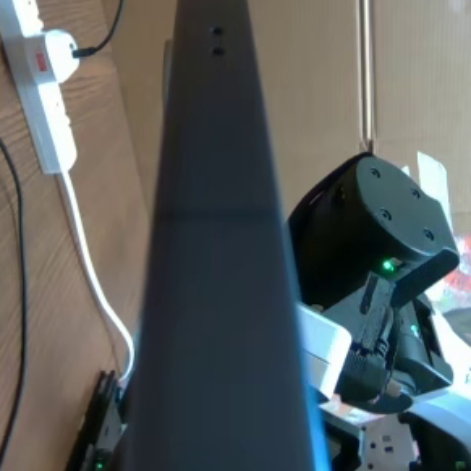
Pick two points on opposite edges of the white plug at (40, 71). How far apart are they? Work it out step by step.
True size ≈ 6.8 cm
Opposite edges: (15, 80), (78, 60)
Size in the image = √((78 - 15)² + (80 - 60)²) = 66 px
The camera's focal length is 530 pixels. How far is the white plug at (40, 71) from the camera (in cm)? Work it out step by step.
Distance from the camera = focal length · true size / size in the image = 530 · 6.8 / 66 = 54.6 cm
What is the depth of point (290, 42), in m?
0.894
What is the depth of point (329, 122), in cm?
95.5
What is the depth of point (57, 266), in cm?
60.5
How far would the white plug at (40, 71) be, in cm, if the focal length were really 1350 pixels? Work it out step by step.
Distance from the camera = focal length · true size / size in the image = 1350 · 6.8 / 66 = 139.1 cm
